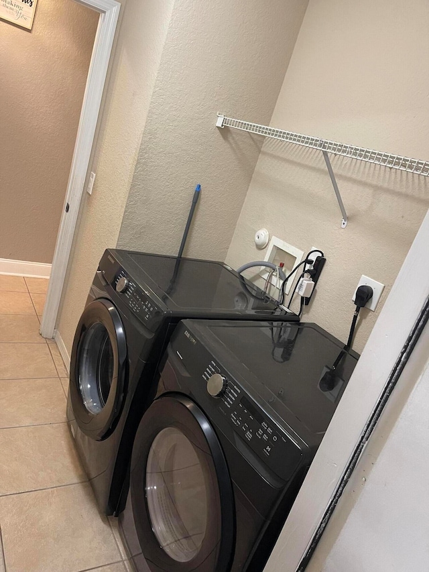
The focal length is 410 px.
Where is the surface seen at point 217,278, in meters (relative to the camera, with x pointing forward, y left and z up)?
(1.81, -0.01, 0.03)

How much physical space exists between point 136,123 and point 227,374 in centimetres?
125

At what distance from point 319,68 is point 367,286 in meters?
0.93

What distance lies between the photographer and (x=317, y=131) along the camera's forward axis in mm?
1653

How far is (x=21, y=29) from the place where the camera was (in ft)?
8.71

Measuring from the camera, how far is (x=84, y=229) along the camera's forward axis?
7.27 feet

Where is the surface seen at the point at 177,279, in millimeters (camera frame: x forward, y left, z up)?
(1627, 147, 24)

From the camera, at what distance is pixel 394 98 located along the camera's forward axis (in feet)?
4.39

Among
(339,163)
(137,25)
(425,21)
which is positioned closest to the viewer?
(425,21)

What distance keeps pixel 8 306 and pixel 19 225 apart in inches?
27.9

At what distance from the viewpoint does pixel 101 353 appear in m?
1.66

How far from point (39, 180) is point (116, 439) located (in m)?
2.34

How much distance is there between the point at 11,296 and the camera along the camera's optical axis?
2.90 meters

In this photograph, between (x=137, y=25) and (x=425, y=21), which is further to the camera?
(x=137, y=25)

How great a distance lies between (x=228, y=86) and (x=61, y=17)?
1.67 metres

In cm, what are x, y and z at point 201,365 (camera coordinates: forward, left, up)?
(109, 3, -21)

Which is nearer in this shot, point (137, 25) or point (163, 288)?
point (163, 288)

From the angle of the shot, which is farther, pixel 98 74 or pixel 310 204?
pixel 98 74

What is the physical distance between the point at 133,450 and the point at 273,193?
121 centimetres

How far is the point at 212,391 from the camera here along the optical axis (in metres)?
1.00

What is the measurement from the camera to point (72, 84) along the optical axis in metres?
2.90

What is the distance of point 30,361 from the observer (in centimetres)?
227

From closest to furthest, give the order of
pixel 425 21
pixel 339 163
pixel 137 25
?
1. pixel 425 21
2. pixel 339 163
3. pixel 137 25
